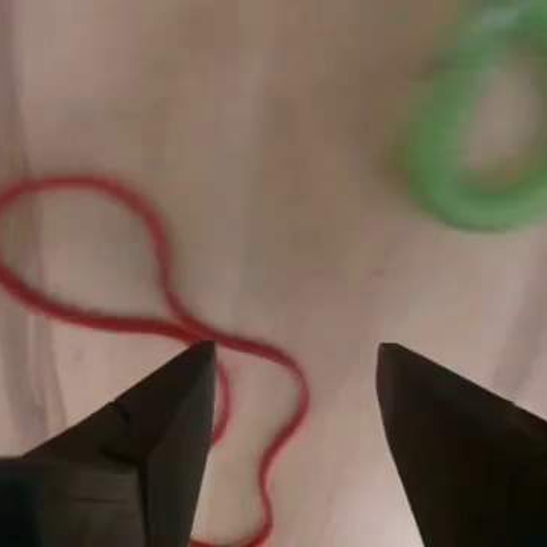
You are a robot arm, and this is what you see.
Q1. Verify: TCP axis passes within 0.045 meters of the green coil at column 518, row 137. True or false?
A1. False.

